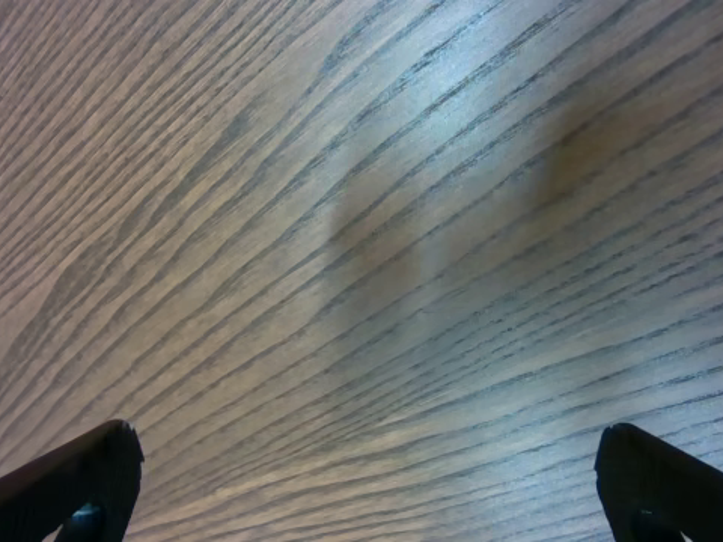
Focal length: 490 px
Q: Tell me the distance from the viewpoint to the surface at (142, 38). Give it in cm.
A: 16.3
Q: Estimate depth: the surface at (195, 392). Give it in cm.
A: 21.0
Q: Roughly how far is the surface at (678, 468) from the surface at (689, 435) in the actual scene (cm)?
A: 10.1
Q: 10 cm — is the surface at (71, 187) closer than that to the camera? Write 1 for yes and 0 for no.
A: 0
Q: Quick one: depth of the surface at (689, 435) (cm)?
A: 15.3
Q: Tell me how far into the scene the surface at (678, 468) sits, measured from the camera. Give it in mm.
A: 72
